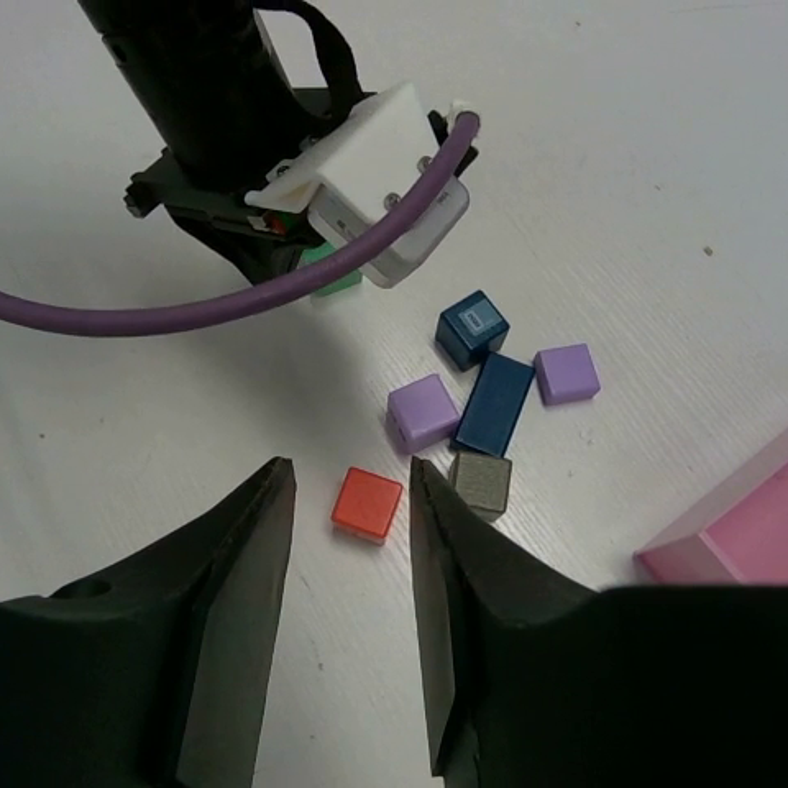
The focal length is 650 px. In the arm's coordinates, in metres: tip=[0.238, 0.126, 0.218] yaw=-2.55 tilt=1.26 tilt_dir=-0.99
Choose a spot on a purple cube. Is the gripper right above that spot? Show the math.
Purple cube: at (565, 370)
Spot straight below the gripper: (357, 577)
Error right in the image ≈ 0.117 m
Error up in the image ≈ 0.114 m
Image right, in the arm's axes = (cos(yaw), sin(yaw)) = (cos(-2.55), sin(-2.55)) = (-0.830, -0.558)
Image up, in the arm's axes = (-sin(yaw), cos(yaw)) = (0.558, -0.830)
Move = error right × image right + error up × image up = 0.117 × (-0.830, -0.558) + 0.114 × (0.558, -0.830) = (-0.033, -0.160) m
New position = tip + move = (0.238, 0.126) + (-0.033, -0.160) = (0.205, -0.034) m
Distance to move = √((-0.033)² + (-0.160)²) = 0.163 m
Lined up (within 0.02 m)? 0.163 ≥ 0.02, so no
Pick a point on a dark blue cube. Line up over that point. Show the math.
Dark blue cube: at (503, 384)
Spot straight below the gripper: (357, 577)
Error right in the image ≈ 0.081 m
Error up in the image ≈ 0.105 m
Image right, in the arm's axes = (cos(yaw), sin(yaw)) = (cos(-2.55), sin(-2.55)) = (-0.830, -0.558)
Image up, in the arm's axes = (-sin(yaw), cos(yaw)) = (0.558, -0.830)
Move = error right × image right + error up × image up = 0.081 × (-0.830, -0.558) + 0.105 × (0.558, -0.830) = (-0.009, -0.132) m
New position = tip + move = (0.238, 0.126) + (-0.009, -0.132) = (0.229, -0.006) m
Distance to move = √((-0.009)² + (-0.132)²) = 0.132 m
Lined up already (within 0.02 m)? 0.132 ≥ 0.02, so no
